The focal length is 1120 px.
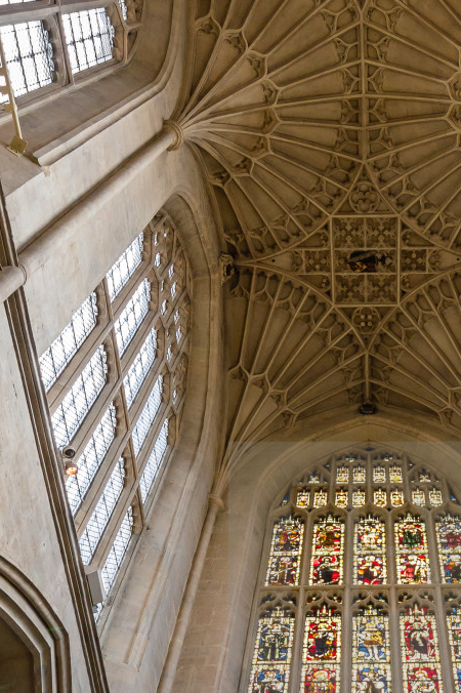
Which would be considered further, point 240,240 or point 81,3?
point 240,240

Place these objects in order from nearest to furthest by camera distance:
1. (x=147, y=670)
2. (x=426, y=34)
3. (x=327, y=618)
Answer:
(x=147, y=670) → (x=327, y=618) → (x=426, y=34)

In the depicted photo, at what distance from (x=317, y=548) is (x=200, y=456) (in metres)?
2.23

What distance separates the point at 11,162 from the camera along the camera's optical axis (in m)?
10.2

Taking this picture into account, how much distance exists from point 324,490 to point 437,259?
4462 millimetres

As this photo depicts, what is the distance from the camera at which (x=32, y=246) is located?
9.88m

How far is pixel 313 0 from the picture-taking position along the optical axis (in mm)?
17984

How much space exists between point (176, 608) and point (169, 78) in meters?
7.05

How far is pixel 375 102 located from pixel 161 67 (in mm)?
4044

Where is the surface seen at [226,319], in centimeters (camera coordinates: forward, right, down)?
(1982, -4, -43)

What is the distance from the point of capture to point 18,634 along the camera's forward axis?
8.94m

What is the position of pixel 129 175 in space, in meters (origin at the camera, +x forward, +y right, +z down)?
(13.13, -1.08, -1.82)

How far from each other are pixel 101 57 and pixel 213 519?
6313 millimetres

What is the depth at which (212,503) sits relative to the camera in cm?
1663

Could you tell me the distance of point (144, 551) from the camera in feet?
45.5

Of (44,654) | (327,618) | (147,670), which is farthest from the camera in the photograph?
(327,618)

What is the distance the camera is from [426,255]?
63.7ft

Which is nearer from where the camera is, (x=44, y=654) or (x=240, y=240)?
(x=44, y=654)

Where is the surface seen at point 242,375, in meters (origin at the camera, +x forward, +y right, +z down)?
(19.32, 0.21, 0.52)

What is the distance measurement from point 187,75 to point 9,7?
549 cm

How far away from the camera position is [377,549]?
1642 centimetres

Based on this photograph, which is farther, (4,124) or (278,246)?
(278,246)

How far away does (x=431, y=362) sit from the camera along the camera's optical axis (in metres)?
19.4
